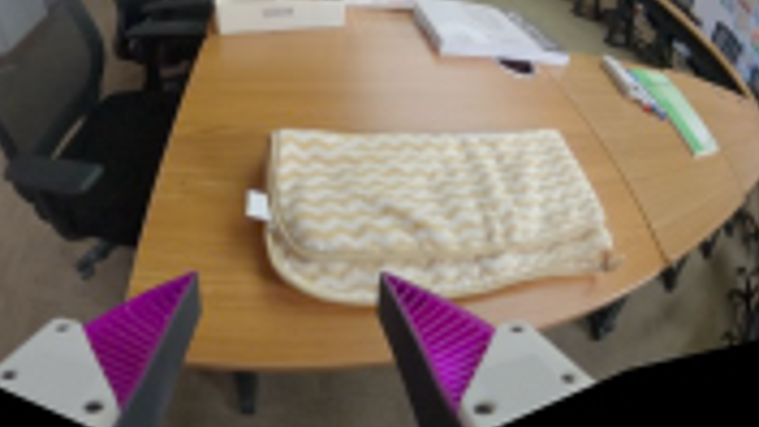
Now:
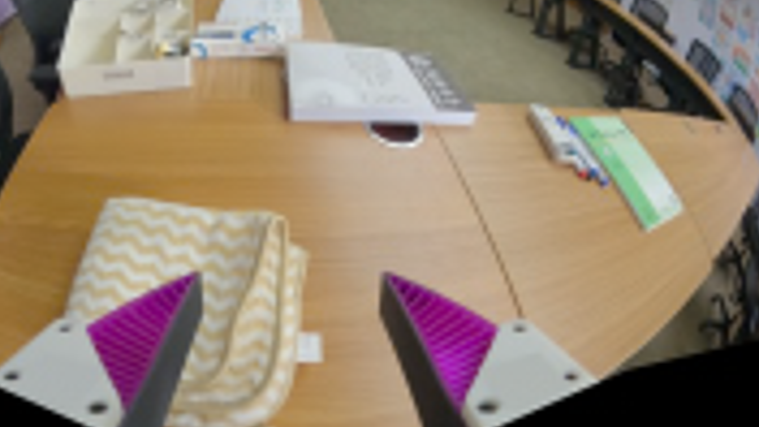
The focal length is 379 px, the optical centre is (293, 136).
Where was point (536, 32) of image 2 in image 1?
[575, 11]
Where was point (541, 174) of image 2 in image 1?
[619, 104]
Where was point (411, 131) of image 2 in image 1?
[527, 66]
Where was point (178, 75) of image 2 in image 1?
[334, 15]
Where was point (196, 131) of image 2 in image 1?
[365, 58]
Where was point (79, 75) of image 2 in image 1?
[237, 12]
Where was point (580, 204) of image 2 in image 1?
[649, 129]
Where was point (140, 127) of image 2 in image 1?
[312, 55]
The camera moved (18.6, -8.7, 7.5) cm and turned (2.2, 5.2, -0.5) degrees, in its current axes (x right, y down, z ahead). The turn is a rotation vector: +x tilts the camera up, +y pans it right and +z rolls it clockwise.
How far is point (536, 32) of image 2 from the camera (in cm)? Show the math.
Match in image 1: (575, 11)
Lens distortion: too large to triangulate
Depth by eye: about 324.3 cm
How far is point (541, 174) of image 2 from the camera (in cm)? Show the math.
Match in image 1: (619, 104)
Lens distortion: too large to triangulate
Depth by eye: about 46.6 cm
